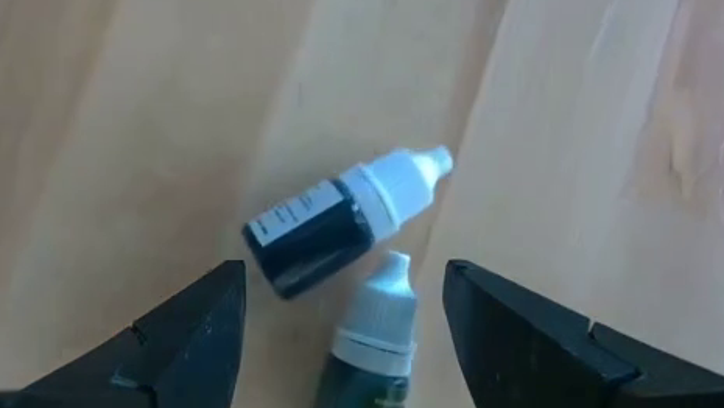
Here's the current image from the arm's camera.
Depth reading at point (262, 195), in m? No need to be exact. 0.12 m
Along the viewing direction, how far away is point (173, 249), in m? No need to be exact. 0.11 m
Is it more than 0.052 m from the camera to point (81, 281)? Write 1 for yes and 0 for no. 1
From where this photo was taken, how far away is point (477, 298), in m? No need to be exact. 0.09 m
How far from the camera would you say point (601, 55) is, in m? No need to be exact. 0.14 m
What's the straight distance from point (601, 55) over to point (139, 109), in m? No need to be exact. 0.12 m
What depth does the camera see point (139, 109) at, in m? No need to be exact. 0.11 m
